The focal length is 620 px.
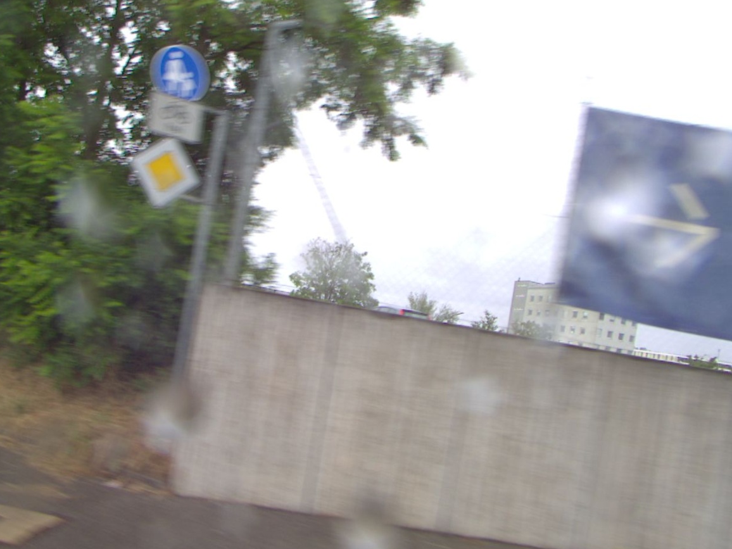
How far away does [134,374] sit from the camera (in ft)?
19.9

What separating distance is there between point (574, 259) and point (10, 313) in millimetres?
5671

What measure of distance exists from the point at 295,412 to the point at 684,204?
10.7 ft

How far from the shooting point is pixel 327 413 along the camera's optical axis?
14.7 feet

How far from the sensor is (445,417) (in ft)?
14.9

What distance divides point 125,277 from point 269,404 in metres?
2.52

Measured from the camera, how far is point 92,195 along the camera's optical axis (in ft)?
17.8

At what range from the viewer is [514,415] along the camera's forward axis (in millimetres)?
4639

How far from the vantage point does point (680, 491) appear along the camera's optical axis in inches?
187

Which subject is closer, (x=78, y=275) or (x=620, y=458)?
(x=620, y=458)

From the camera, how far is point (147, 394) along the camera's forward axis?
5.06 m

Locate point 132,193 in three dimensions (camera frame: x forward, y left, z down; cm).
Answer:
(784, 302, -101)

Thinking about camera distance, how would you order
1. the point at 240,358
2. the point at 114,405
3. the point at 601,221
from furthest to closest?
1. the point at 114,405
2. the point at 601,221
3. the point at 240,358

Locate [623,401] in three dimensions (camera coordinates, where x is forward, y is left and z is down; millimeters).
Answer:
(4752, -1848, 898)

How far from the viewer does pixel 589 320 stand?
192 inches

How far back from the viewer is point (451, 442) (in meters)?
4.55

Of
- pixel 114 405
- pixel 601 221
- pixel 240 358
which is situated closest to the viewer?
pixel 240 358

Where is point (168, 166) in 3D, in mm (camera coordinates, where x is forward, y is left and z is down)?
(4742, 1534, -801)

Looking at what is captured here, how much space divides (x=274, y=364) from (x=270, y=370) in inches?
2.1

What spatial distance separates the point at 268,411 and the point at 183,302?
189 centimetres

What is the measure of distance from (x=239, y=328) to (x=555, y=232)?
8.02ft

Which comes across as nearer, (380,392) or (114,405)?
(380,392)

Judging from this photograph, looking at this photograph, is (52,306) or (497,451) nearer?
(497,451)
